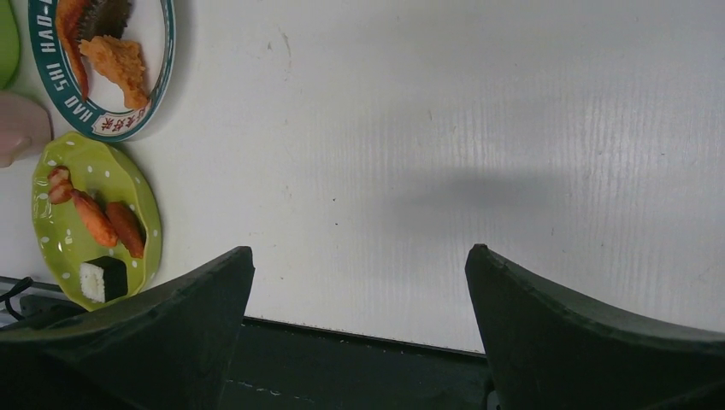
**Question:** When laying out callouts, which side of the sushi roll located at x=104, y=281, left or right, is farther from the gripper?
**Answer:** Left

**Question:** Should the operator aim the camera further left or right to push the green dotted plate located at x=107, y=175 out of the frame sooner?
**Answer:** Right

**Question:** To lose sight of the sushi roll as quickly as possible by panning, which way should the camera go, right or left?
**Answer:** Right

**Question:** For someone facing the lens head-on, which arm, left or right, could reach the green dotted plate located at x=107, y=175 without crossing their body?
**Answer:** Right

